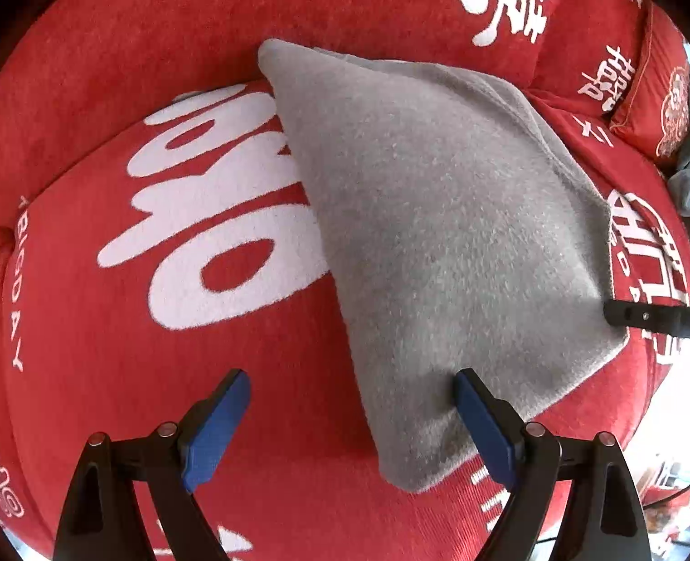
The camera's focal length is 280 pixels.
Locate a small grey fleece garment and estimate the distance from the camera (cm). Answer "None" if you can't see it.
(x=440, y=221), 11.7 centimeters

Find a red sofa seat. Give the pixel, then the depth in cm. Answer "None" if you can't see it.
(x=123, y=348), 12.5 centimeters

